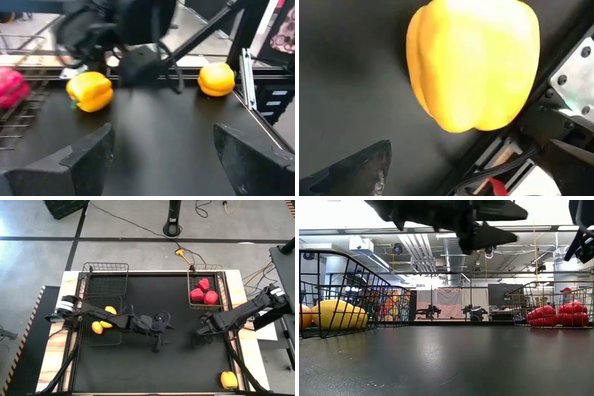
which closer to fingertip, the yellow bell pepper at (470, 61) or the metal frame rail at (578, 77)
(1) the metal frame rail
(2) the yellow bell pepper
(2) the yellow bell pepper
